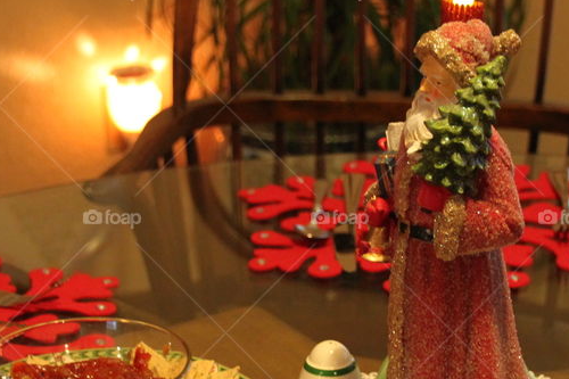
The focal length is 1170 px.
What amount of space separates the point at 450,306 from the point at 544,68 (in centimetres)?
122

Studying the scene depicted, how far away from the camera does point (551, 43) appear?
9.94 feet

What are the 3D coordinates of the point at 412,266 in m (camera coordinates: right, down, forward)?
(0.10, 0.06, 0.91)

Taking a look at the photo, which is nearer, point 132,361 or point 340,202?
point 132,361

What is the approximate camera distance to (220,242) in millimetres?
1468

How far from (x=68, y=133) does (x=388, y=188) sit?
2338mm

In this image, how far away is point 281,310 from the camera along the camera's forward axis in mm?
1280

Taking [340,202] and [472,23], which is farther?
[340,202]

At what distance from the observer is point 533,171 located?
5.55 feet

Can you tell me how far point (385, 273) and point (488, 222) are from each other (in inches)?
20.4

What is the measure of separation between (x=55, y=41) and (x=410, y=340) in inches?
90.0

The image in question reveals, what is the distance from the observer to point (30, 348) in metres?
1.17

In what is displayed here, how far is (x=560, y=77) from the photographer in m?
2.99

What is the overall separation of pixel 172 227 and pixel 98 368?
0.51 m

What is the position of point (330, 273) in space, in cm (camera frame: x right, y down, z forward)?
(5, 10, 136)

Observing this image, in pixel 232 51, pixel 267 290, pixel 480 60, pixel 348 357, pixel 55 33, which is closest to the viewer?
pixel 480 60

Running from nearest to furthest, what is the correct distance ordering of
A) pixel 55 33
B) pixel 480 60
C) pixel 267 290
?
pixel 480 60 < pixel 267 290 < pixel 55 33

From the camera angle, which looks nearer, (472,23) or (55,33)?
(472,23)

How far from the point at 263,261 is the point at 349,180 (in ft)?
0.61

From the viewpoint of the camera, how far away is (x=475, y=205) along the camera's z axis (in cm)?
86

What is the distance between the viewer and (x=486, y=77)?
2.77ft

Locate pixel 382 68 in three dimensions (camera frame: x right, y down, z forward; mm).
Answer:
(234, -285, 2780)

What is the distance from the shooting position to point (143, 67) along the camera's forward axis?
324cm
